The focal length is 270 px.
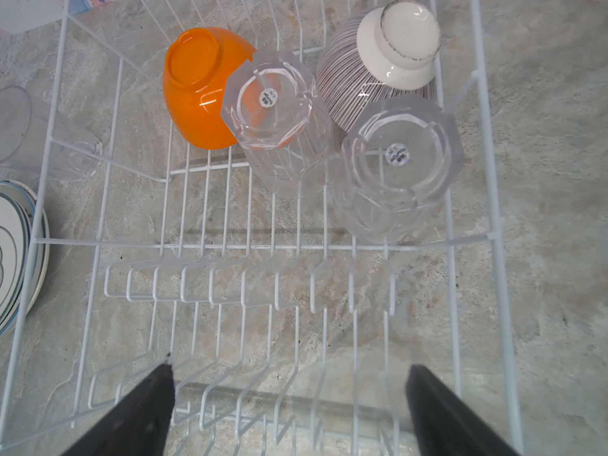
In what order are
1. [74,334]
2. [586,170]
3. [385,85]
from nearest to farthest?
[385,85], [586,170], [74,334]

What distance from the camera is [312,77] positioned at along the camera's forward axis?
0.585 ft

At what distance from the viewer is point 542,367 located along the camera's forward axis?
22.6 centimetres

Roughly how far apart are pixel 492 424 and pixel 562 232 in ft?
0.52

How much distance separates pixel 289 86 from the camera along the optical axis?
0.18 meters

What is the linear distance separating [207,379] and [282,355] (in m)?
0.09

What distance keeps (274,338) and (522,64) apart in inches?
13.24

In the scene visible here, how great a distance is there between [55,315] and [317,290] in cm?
33.9

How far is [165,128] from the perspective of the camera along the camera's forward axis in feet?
1.11

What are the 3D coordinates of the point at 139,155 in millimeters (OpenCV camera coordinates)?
(-213, -87, 339)

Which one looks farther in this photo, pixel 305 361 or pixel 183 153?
pixel 183 153

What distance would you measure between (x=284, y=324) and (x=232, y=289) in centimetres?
6.6

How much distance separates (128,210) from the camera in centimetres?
33.0

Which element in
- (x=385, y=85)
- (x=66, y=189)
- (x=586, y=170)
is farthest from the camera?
(x=66, y=189)

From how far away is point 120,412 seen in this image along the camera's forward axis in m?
0.07

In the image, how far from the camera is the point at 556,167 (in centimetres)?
24.3

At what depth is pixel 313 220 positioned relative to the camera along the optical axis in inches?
11.00

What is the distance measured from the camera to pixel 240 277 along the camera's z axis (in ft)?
0.94

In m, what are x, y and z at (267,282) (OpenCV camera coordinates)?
(-0.039, 0.053, 0.281)

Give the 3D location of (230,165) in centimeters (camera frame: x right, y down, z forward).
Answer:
(-8.2, -6.5, 29.6)

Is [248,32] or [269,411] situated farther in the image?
[248,32]

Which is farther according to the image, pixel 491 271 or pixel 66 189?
pixel 66 189

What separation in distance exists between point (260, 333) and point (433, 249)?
0.600 feet
